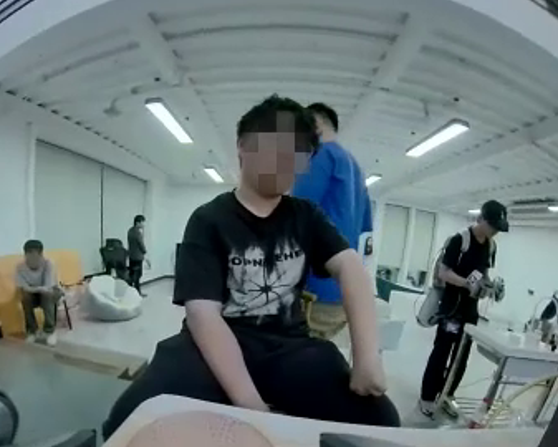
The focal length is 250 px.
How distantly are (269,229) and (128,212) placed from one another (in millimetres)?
4647

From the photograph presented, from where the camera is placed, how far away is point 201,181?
4979 mm

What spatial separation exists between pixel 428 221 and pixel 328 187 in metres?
5.23

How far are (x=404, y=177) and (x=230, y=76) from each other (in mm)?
3824

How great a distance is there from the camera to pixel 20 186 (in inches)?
77.16

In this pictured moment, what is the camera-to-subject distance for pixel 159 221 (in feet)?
15.84

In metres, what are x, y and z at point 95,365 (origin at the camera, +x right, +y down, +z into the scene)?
(-1.261, 0.931, 1.220)

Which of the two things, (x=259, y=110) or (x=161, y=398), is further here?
(x=259, y=110)

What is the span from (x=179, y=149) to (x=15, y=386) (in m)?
4.11

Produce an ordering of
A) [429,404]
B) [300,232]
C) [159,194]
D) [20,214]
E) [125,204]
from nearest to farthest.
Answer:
1. [300,232]
2. [429,404]
3. [20,214]
4. [125,204]
5. [159,194]

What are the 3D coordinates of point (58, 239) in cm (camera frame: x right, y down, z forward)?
(-290.6, 0.3, 259.0)

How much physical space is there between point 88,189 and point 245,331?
3.98m

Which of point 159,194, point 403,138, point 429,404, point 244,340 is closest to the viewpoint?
point 244,340

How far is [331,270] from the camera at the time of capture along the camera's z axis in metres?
0.70

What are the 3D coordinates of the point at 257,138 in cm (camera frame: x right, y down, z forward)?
(-4.6, -20.9, 63.9)

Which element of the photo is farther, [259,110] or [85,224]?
[85,224]

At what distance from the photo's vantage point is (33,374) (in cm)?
88.9

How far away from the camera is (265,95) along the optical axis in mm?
2903

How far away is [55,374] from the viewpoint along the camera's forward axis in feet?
3.17

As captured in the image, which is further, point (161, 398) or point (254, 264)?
point (254, 264)

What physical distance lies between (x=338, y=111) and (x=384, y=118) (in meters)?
0.59

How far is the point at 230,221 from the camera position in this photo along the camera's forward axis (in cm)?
67.0

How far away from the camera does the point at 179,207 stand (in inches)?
192.93
